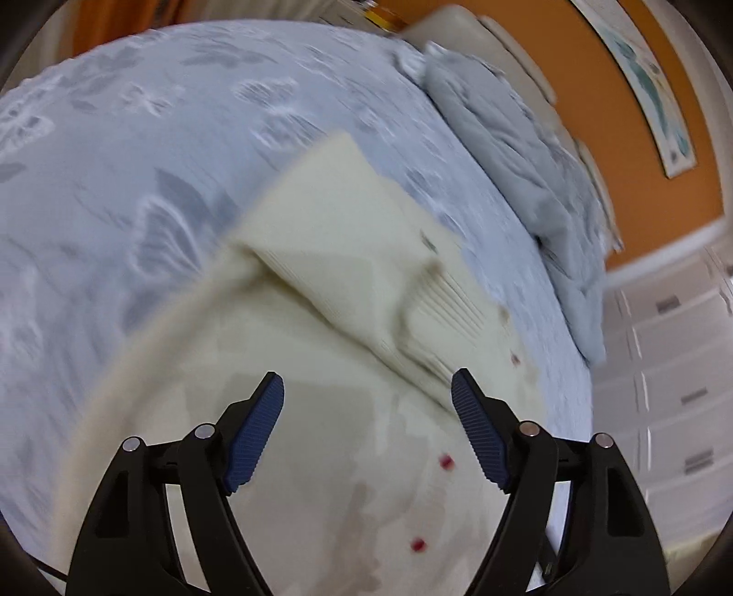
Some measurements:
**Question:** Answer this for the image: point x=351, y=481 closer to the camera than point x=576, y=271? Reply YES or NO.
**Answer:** YES.

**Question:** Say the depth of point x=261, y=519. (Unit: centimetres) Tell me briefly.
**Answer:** About 11.5 cm from the camera.

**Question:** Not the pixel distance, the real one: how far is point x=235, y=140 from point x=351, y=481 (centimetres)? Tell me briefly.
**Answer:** About 26.7 cm.

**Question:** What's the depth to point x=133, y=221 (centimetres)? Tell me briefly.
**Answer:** Close to 11.9 cm.

